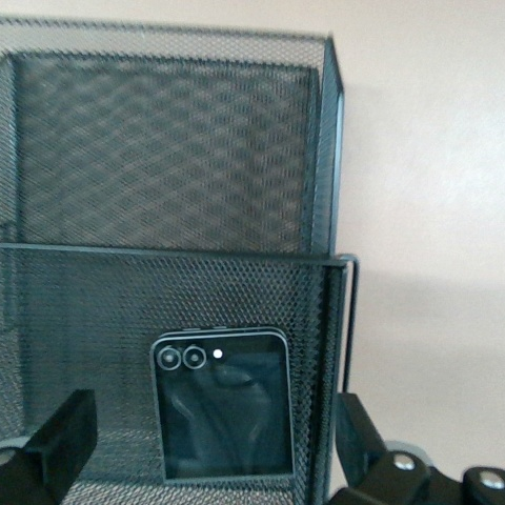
How far is the folded phone seen at 221,405 from the end of the gripper fingers? A rough figure will do. Don't use digits.
two inches

